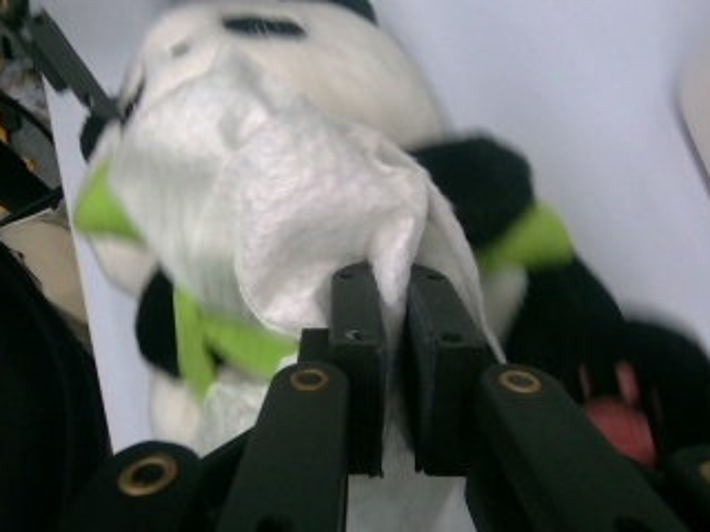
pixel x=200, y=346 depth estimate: 13.1 cm
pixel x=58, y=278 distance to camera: 35.5 cm
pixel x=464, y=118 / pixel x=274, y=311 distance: 17.4 cm
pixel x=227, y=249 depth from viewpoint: 11.5 cm
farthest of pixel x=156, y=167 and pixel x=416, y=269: pixel x=156, y=167
